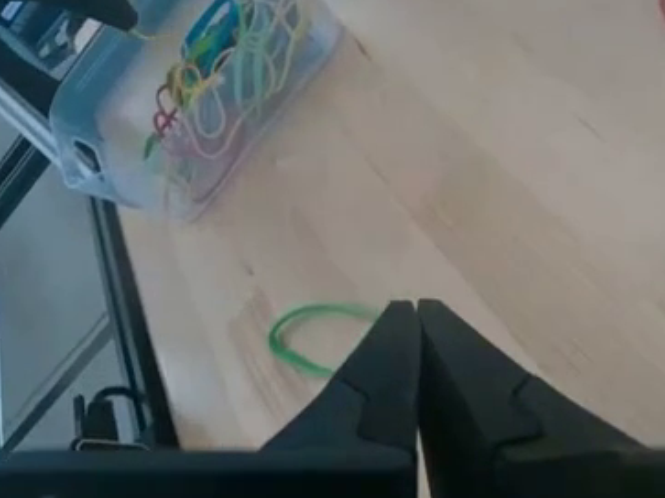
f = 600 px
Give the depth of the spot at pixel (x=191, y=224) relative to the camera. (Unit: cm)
~41.9 cm
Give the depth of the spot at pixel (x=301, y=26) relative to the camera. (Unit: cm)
~38.2 cm
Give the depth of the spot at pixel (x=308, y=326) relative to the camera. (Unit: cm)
~30.8 cm
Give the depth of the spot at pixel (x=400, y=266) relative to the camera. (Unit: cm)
~28.4 cm
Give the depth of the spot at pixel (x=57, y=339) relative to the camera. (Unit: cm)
~220.0 cm
